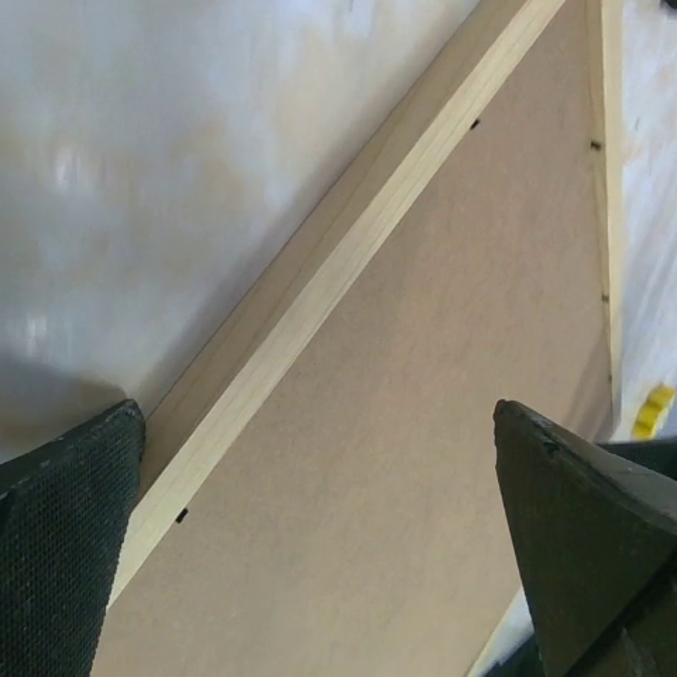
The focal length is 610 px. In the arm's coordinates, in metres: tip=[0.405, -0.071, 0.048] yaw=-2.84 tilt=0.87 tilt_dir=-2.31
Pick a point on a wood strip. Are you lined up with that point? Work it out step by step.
Wood strip: at (237, 370)
Where the gripper would land if it went straight down: (261, 387)
Error right in the image ≈ -0.008 m
Error up in the image ≈ 0.008 m
Image right, in the arm's axes = (cos(yaw), sin(yaw)) = (cos(-2.84), sin(-2.84)) = (-0.955, -0.297)
Image up, in the arm's axes = (-sin(yaw), cos(yaw)) = (0.297, -0.955)
Move = error right · image right + error up · image up = -0.008 · (-0.955, -0.297) + 0.008 · (0.297, -0.955) = (0.010, -0.005) m
New position = tip + move = (0.405, -0.071) + (0.010, -0.005) = (0.415, -0.076) m
Distance to move = √(0.010² + (-0.005)²) = 0.011 m
Lined up (within 0.02 m)? 0.011 < 0.02, so yes
